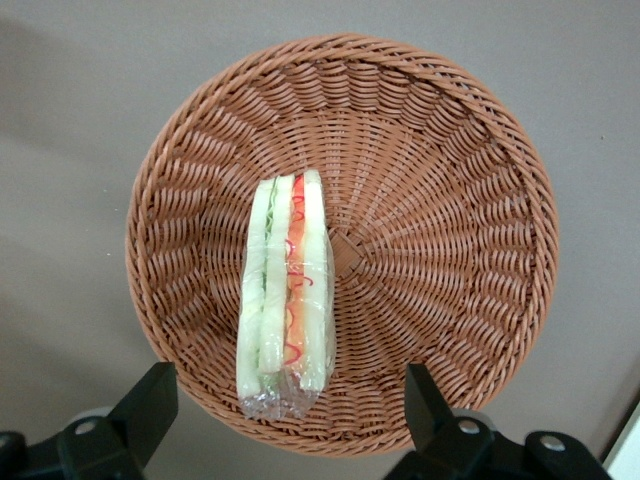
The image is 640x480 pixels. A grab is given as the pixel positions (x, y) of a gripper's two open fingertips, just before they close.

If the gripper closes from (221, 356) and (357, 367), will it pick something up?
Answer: Yes

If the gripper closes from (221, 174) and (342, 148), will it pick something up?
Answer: No

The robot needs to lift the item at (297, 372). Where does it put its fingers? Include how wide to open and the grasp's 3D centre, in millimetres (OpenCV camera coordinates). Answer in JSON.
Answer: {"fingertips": [[212, 317], [360, 303]], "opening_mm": 88, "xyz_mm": [-22, 38, 227]}

